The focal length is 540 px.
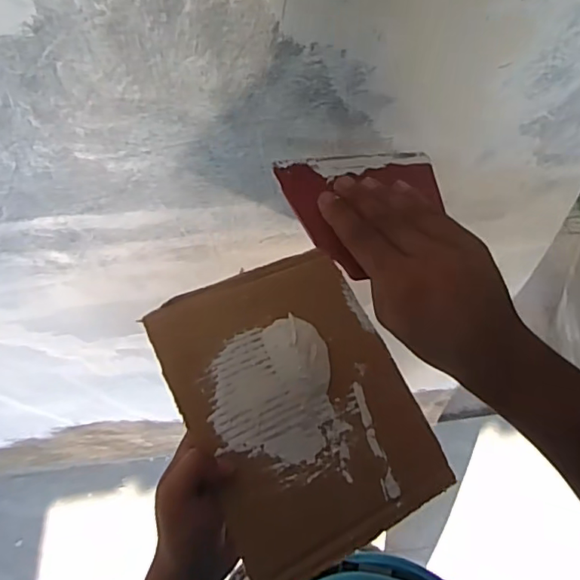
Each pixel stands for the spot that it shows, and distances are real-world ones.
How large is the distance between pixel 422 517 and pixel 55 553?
951 mm

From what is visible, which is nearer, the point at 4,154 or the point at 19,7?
the point at 19,7

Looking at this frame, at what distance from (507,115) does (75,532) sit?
149.3cm

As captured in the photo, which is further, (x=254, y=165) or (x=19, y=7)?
(x=254, y=165)

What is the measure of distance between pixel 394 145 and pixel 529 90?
104 millimetres

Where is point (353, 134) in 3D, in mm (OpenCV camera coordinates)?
(49, -119, 403)

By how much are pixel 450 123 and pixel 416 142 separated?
0.097 feet

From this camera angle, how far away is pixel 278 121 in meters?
0.385

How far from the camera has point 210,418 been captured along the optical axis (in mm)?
428

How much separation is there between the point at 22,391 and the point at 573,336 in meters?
1.129

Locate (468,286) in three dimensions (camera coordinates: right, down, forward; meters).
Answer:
(0.111, -0.003, 0.331)

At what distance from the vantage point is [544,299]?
60.22 inches

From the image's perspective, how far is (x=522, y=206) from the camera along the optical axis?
0.515 meters

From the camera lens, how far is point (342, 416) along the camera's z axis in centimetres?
45.7

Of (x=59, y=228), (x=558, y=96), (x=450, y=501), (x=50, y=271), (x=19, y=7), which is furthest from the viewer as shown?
(x=450, y=501)

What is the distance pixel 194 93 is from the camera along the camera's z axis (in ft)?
1.171

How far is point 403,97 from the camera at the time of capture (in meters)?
0.373

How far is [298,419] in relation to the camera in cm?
44.6

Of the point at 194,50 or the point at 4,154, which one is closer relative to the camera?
the point at 194,50

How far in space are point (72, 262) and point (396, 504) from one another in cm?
37.5

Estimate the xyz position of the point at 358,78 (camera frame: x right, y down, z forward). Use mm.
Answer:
(47, -144, 354)

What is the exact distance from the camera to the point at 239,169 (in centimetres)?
43.3

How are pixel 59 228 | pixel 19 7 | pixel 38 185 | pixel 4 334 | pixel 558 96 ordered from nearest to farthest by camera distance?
pixel 19 7, pixel 558 96, pixel 38 185, pixel 59 228, pixel 4 334
